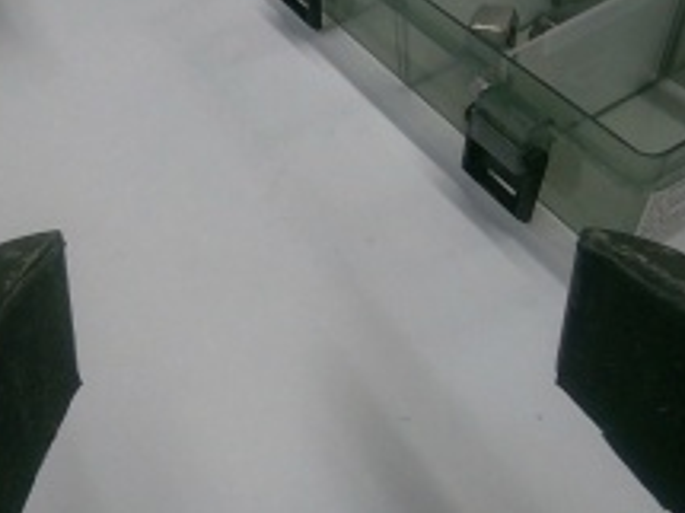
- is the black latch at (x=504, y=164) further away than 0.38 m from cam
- No
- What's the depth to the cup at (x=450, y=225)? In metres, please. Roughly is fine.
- I'd need a view that shows the cup, and this one doesn't.
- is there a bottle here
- No
